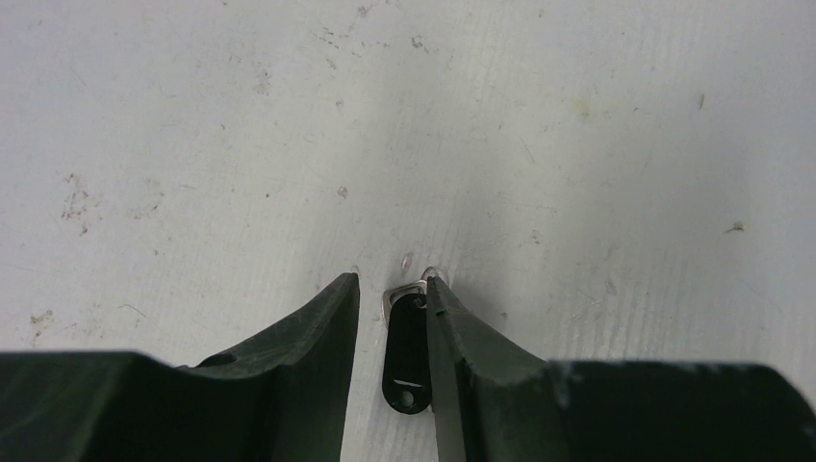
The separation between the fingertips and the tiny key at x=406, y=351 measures 3.7 centimeters.
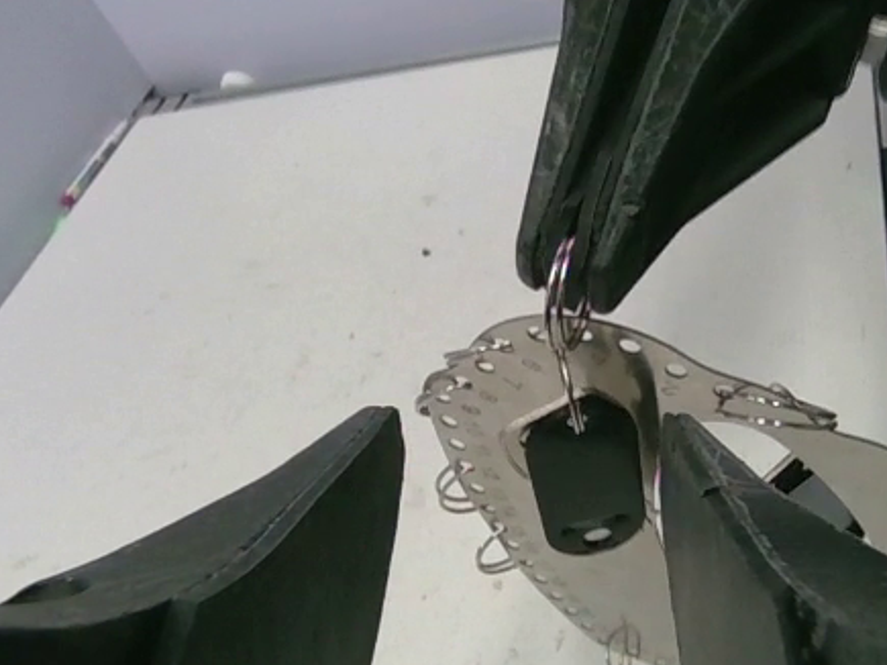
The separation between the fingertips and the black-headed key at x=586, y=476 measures 1.6 centimeters.
